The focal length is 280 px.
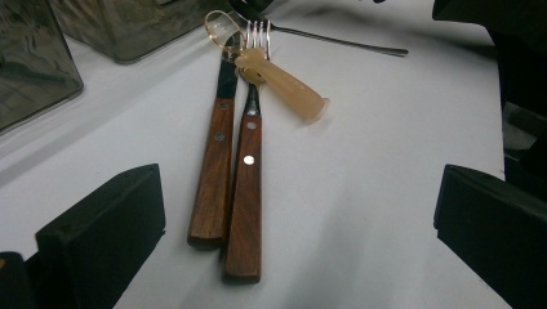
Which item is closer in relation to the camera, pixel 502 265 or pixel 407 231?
pixel 502 265

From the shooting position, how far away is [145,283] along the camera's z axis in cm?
11.5

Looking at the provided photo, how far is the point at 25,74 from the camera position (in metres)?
0.14

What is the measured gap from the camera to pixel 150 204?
76 mm

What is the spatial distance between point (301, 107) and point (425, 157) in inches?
3.58

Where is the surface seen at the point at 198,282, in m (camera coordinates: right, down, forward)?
(-0.032, 0.055, 0.119)

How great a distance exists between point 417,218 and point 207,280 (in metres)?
0.12

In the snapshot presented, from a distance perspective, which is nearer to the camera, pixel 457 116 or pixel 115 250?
pixel 115 250

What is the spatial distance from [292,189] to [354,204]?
0.04 meters

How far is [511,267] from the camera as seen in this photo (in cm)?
6.3

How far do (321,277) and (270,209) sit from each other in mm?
41

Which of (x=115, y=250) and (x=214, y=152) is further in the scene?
(x=214, y=152)

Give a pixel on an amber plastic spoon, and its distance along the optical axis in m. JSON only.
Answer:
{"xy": [280, 80], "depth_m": 0.199}

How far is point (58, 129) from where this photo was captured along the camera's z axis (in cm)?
15.9

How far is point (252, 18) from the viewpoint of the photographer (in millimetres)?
257

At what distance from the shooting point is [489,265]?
67 millimetres

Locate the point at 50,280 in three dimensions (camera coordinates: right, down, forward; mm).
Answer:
(-40, 22, 50)

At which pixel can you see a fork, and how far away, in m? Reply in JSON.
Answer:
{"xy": [258, 31], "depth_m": 0.261}

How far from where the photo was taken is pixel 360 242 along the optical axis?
142mm
